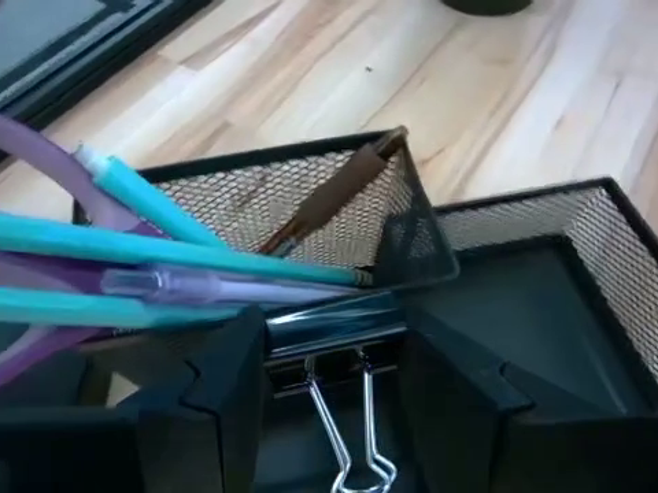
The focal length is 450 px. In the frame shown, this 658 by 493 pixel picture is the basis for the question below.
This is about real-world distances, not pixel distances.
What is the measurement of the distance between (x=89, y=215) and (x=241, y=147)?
0.538 feet

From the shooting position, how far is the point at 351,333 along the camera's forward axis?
10.1 centimetres

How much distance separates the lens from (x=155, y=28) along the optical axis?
31.9 cm

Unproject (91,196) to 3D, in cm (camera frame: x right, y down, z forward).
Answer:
(-6.4, -1.3, 11.4)

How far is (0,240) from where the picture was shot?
0.080m

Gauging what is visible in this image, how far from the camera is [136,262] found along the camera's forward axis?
103mm

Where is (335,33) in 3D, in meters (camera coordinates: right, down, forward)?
(0.004, -0.158, 0.330)

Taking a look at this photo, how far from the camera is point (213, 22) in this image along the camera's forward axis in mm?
335

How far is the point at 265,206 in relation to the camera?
0.149 metres

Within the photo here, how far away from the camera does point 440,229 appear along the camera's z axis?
0.125m

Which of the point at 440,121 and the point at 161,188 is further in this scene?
the point at 440,121

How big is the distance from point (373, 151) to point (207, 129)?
17.3 centimetres

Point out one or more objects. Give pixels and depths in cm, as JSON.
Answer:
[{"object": "black binder clip", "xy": [333, 329], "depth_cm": 10.1}, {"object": "brown pencil", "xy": [333, 193], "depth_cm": 14.6}]

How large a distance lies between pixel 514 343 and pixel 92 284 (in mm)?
181

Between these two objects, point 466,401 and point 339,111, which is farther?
point 339,111

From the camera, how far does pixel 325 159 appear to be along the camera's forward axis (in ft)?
0.461

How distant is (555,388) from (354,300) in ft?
0.154

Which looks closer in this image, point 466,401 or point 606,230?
point 466,401
